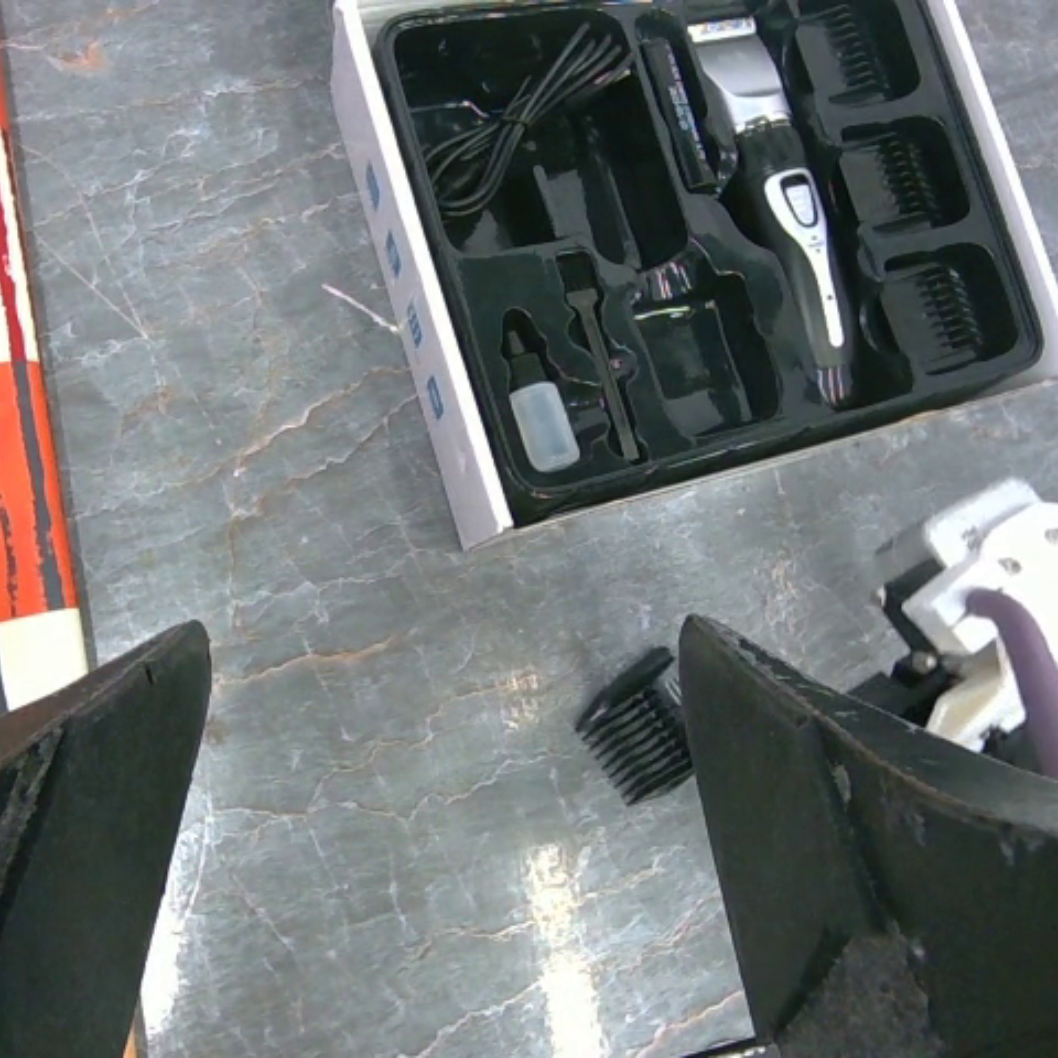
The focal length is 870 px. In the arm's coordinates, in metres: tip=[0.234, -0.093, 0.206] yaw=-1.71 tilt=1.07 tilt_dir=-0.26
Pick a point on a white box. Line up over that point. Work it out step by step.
White box: at (369, 137)
Where the gripper would land: (342, 668)
Gap right in the picture ≈ 0.000 m
Gap up in the picture ≈ 0.193 m
Picture right, in the arm's axes = (cos(yaw), sin(yaw)) = (cos(-1.71), sin(-1.71)) = (-0.139, -0.990)
Picture up, in the arm's axes = (-sin(yaw), cos(yaw)) = (0.990, -0.139)
Move = gap right × picture right + gap up × picture up = 0.000 × (-0.139, -0.990) + 0.193 × (0.990, -0.139) = (0.191, -0.027) m
Goal = tip + move = (0.234, -0.093) + (0.191, -0.027) = (0.425, -0.120) m
Distance to move = √(0.191² + (-0.027)²) = 0.193 m
Lined up before the move (within 0.02 m)? 0.193 ≥ 0.02, so no
